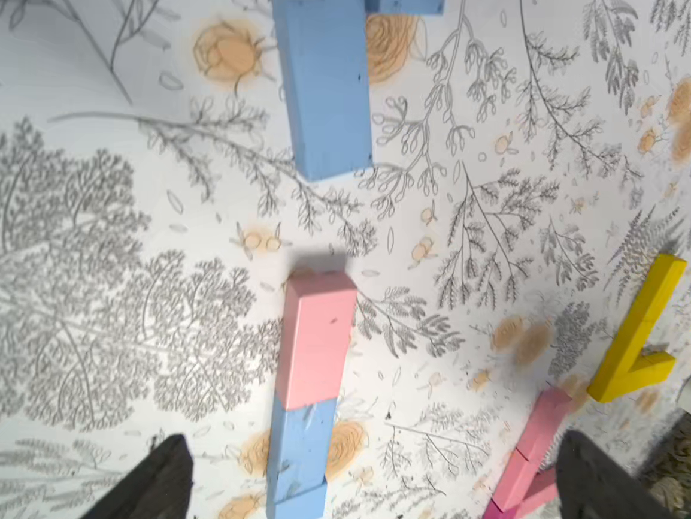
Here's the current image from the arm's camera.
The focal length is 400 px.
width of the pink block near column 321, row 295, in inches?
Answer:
1.2 inches.
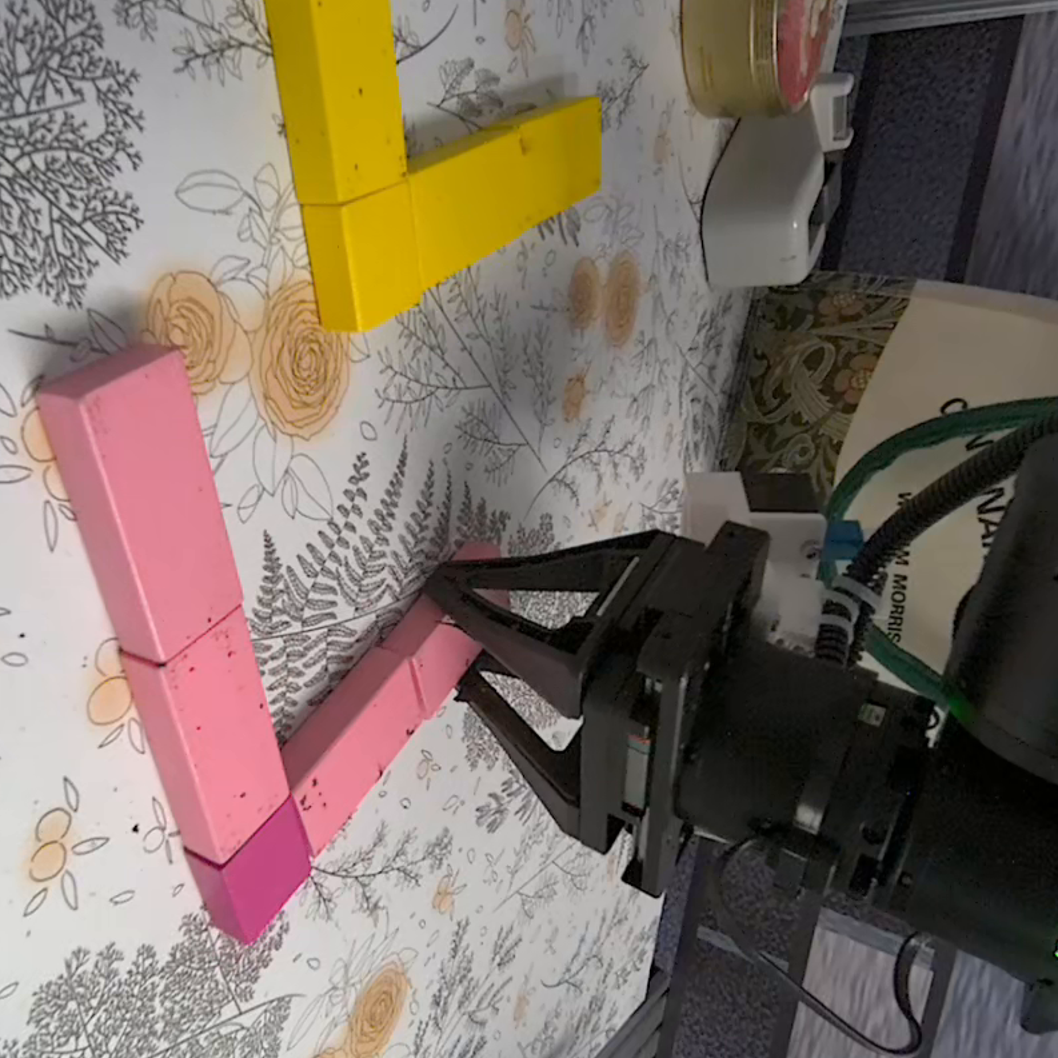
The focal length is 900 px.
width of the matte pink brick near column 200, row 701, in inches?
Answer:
1.2 inches.
